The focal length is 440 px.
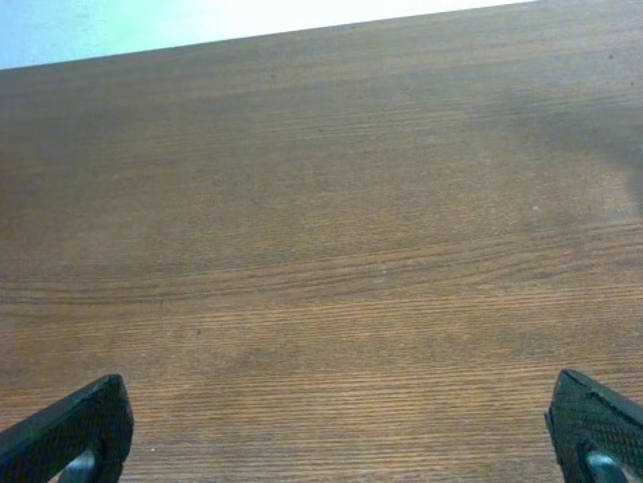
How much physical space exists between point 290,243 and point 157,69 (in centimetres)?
36.2

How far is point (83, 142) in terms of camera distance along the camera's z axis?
0.446 meters

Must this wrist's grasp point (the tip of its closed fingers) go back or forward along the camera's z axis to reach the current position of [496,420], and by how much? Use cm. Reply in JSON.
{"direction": "forward", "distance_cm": 11.3}

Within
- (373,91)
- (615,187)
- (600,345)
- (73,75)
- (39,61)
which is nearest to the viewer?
(600,345)

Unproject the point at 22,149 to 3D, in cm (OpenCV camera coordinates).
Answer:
(-30.4, -9.4, 45.6)

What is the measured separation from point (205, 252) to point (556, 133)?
294mm

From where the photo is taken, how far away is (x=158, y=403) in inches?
9.58

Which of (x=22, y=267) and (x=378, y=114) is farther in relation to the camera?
(x=378, y=114)

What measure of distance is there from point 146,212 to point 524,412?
0.302 metres

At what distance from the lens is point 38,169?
1.396ft

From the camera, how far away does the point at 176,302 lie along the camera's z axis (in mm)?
290

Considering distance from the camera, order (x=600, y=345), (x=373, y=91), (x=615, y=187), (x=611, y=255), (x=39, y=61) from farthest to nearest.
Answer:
(x=39, y=61) → (x=373, y=91) → (x=615, y=187) → (x=611, y=255) → (x=600, y=345)

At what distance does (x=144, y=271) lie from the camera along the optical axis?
31.3cm

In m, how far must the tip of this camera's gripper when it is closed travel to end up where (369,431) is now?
0.136

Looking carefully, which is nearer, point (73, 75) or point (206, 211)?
point (206, 211)

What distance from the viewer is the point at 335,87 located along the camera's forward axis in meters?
0.448

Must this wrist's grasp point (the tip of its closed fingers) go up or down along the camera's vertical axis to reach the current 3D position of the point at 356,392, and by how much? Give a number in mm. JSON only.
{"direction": "down", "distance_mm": 46}

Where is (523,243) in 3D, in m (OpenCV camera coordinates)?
(0.132, 0.001, 0.277)

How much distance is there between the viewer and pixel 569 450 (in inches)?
3.35

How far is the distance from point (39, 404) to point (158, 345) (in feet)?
0.231

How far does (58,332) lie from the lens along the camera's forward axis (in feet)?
0.945

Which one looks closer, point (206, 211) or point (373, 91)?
point (206, 211)

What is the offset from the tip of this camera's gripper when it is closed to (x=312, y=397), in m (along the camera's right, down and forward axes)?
(-0.009, 0.049, 0.136)

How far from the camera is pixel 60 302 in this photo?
305 mm

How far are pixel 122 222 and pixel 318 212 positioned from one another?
0.158 m

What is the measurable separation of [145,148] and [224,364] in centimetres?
25.7

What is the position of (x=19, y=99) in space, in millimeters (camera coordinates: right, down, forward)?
(-362, -170, 537)
